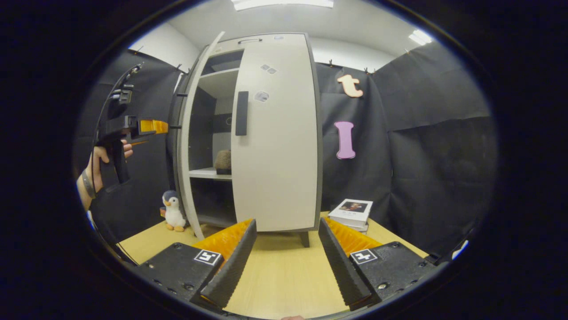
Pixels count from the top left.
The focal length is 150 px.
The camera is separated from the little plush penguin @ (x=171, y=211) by 0.446 m.
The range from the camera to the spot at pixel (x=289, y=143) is 0.397 m.
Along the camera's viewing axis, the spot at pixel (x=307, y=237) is 0.430 m out.
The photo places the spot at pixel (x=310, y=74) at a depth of 0.394 m.
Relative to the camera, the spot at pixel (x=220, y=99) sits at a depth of 0.679 m.
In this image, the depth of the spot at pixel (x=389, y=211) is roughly 0.934 m.
